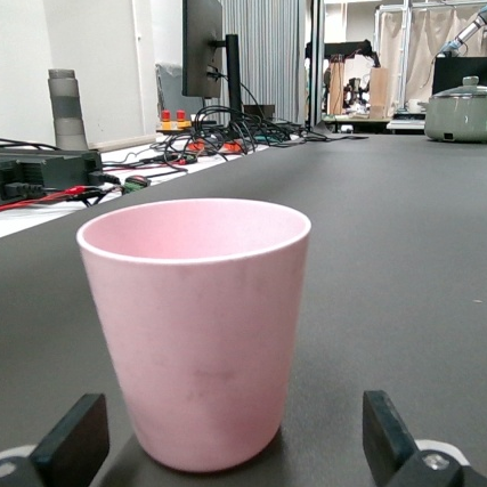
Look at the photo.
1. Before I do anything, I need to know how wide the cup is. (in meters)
0.061 meters, roughly.
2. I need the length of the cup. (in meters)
My estimate is 0.101 meters.
